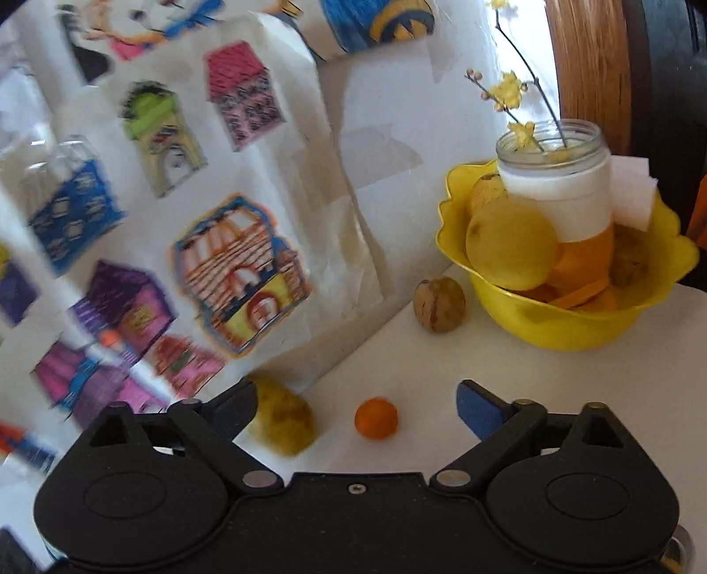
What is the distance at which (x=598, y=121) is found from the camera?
0.206 metres

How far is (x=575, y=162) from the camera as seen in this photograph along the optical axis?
152 millimetres

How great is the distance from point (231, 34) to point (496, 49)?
8.91 inches

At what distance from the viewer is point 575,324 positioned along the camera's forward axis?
0.184 m

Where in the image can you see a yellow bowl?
(569, 323)

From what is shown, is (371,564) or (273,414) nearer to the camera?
(371,564)

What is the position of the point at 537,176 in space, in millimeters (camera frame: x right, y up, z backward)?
(108, 77, -166)

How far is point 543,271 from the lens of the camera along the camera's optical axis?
16.5cm

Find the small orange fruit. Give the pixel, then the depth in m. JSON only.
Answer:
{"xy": [375, 418], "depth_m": 0.233}

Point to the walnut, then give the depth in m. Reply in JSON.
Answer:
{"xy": [439, 303], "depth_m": 0.271}

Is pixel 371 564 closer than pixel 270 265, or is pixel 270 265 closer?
pixel 371 564

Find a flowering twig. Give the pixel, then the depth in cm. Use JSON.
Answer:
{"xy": [508, 91], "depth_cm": 20.0}

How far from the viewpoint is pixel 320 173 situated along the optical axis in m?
0.203

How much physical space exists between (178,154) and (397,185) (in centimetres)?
17.0

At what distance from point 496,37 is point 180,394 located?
0.397 m

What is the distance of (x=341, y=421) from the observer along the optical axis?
262 mm

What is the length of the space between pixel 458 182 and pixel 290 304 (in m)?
0.182

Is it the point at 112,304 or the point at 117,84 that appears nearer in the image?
the point at 117,84

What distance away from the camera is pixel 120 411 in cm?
6.9

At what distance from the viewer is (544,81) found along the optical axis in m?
0.219

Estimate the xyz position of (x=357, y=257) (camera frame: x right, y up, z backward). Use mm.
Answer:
(0, 37, -258)
